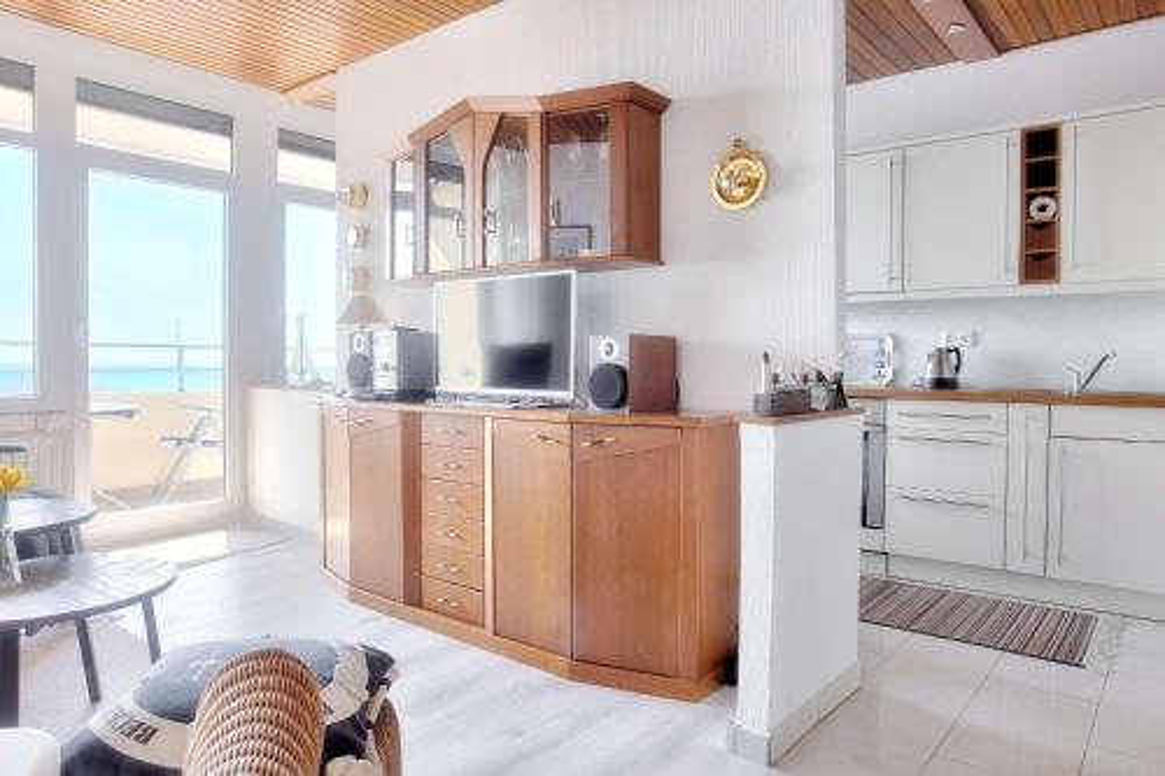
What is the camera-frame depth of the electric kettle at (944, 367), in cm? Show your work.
Opposite edges: (943, 345), (943, 390)
True span across the line of sight ≈ 23.3 cm
Span in pixels = 390 - 345 = 45 px
Focal length ≈ 760 px
Depth = focal length · true span / span in pixels = 760 · 23.3 / 45 = 393.5 cm
